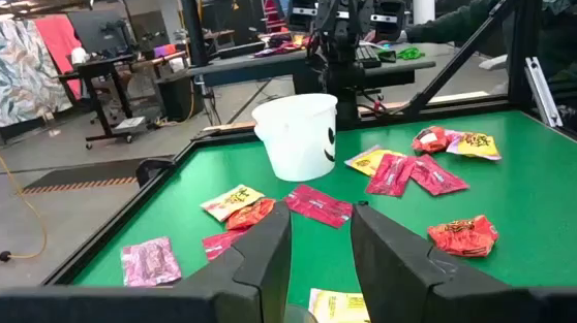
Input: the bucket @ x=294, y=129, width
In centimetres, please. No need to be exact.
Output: 12 cm
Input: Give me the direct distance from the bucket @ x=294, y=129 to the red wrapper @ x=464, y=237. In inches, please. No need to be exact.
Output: 11 in
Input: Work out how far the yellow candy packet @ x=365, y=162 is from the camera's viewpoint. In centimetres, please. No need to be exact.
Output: 57 cm
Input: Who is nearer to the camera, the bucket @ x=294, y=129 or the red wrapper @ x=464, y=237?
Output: the red wrapper
